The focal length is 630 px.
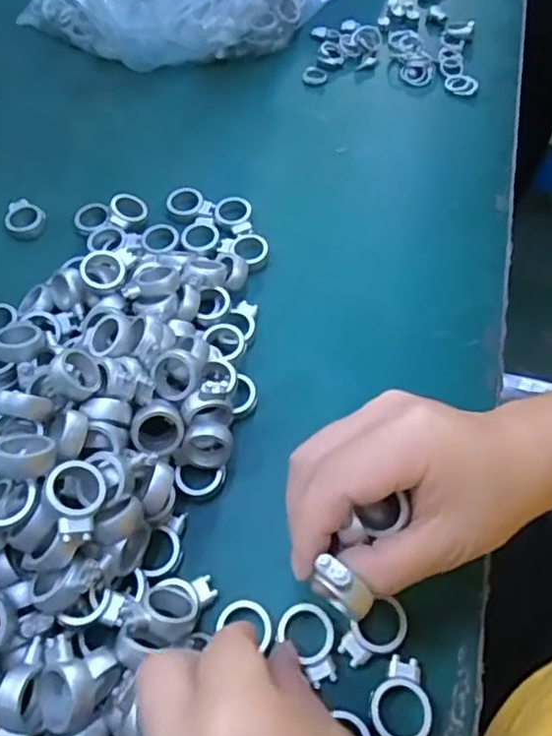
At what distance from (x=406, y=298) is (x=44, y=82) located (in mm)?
360

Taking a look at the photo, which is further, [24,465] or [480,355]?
[480,355]

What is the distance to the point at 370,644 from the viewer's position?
0.30m

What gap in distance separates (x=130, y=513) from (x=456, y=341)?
21.9 centimetres

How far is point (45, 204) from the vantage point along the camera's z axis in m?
0.45

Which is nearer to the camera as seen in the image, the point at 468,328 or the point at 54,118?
the point at 468,328

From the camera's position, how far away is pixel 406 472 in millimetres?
239

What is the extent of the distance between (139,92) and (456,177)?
267 millimetres

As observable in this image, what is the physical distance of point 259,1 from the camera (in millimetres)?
517

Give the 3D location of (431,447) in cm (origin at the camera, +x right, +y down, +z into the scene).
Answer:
(5.9, 3.0, 24.4)

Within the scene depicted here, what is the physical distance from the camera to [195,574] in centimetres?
31.9

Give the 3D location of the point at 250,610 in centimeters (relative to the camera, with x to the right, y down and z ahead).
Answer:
(-1.2, 11.4, 30.7)

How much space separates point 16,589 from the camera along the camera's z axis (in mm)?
292

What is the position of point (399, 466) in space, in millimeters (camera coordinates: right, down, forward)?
(46, 37, 239)

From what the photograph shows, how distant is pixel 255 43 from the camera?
1.716 feet

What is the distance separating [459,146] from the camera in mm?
482

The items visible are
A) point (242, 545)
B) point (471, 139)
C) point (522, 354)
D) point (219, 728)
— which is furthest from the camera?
point (522, 354)

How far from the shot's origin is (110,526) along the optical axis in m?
0.29

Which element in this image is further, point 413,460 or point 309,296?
point 309,296

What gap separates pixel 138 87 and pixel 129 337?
0.922 feet

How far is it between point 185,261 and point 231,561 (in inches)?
7.20

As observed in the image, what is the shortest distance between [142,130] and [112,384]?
0.25 meters

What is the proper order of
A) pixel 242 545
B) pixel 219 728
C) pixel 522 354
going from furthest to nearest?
pixel 522 354
pixel 242 545
pixel 219 728
